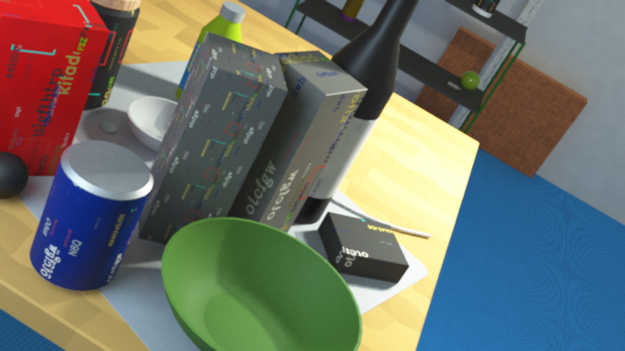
Operator: Quick one: depth of the box at 212,136 (m)?
Robot: The camera is 0.646 meters from the box at 212,136.
Operator: Quick one: depth of the can at 90,215 (m)?
Robot: The camera is 0.565 meters from the can at 90,215.
Operator: Quick one: depth of point 535,337 (m)?
Robot: The camera is 2.605 meters from point 535,337.
Operator: Quick one: depth of point 367,131 (m)?
Robot: The camera is 0.793 meters from point 367,131.
